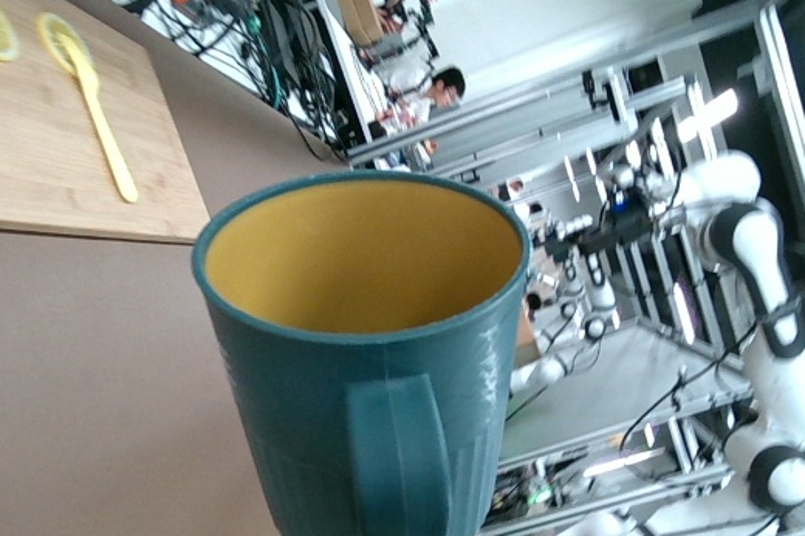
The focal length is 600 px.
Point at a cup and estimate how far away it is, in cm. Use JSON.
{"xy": [366, 290], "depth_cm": 18.7}
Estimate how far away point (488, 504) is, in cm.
16.8
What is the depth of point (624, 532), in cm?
104.5
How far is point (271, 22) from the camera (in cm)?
121.4
